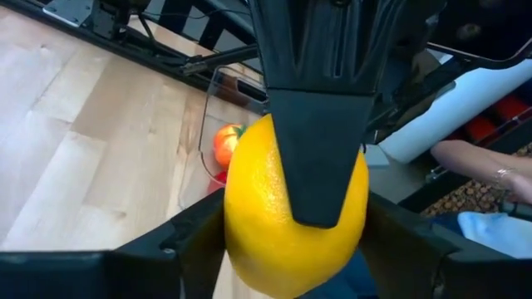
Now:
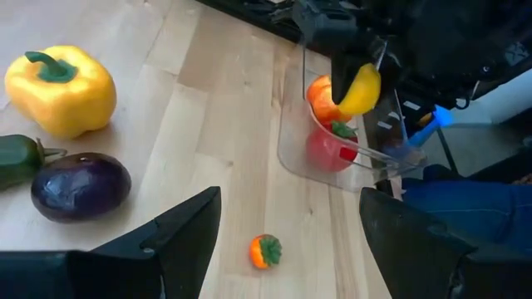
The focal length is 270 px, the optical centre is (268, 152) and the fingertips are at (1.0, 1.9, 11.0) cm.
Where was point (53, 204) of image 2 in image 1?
out of view
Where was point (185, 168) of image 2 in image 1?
[66, 222]
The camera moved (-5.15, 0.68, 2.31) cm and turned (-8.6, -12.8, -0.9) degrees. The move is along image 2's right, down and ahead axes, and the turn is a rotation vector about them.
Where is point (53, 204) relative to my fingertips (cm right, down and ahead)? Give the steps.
In image 1: out of view, so can't triangulate
Depth ≈ 20.3 cm
Right of the camera ≈ -16.4 cm
Down from the camera ≈ 4.0 cm
From the fingertips = (right, down, depth) - fingertips = (-16.4, 4.0, 20.3) - (1.0, 1.9, 11.0) = (-17.4, 2.1, 9.3) cm
Between the fingers? no
